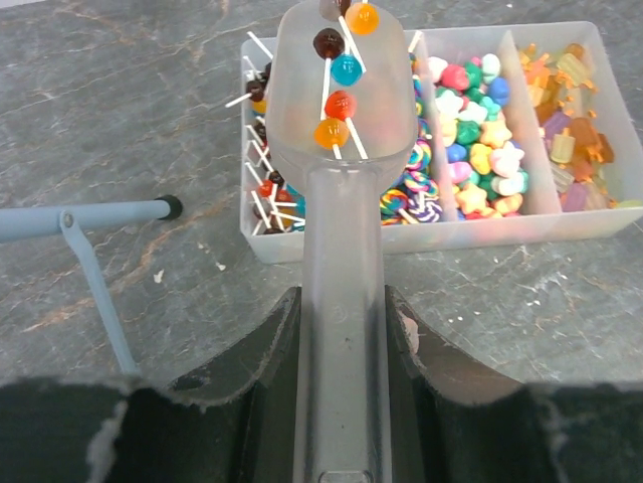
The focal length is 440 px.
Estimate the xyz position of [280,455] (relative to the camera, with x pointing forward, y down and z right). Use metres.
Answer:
(0.081, 0.040, -0.007)

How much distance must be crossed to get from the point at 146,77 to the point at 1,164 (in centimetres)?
14.1

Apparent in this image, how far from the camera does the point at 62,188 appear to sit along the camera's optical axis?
1.215 ft

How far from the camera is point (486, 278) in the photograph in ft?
1.067

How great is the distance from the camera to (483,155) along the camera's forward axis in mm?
321

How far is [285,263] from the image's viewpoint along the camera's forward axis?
1.109 feet

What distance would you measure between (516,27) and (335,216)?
12.38 inches

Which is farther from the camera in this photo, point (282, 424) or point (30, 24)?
point (30, 24)

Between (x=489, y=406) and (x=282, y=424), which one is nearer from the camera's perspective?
(x=489, y=406)

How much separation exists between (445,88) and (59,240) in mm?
333

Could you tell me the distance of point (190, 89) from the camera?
15.84 inches

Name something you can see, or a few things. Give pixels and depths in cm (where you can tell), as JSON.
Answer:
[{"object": "divided box", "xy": [519, 226], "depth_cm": 29.7}, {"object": "clear scoop", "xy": [389, 112]}]

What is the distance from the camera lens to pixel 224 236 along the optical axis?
1.141ft

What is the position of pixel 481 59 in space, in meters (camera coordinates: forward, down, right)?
(0.355, -0.152, 0.134)

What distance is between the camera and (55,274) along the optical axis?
343 mm

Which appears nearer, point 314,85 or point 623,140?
point 314,85

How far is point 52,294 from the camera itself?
1.108 feet

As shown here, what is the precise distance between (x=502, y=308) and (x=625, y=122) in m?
0.165
